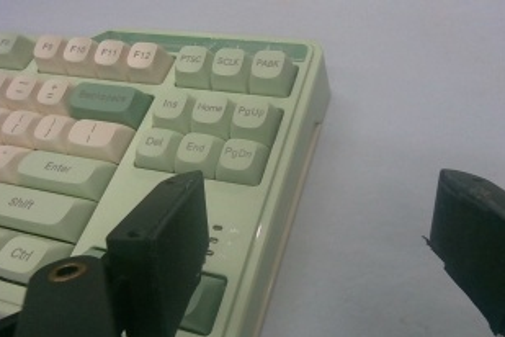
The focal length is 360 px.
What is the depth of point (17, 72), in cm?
19.0
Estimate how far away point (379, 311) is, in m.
0.13
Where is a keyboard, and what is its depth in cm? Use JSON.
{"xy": [87, 116], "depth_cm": 16.4}
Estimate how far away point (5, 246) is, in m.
0.13
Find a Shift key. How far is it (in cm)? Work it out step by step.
Position in the image: (30, 210)
Endpoints: (26, 231), (34, 189)
Size in the image = √((34 − 26)² + (231 − 189)²) = 43 px
True size ≈ 1.7 cm
Distance from the camera = focal length × true size / size in the image = 360 × 1.7 / 43 = 14.2 cm
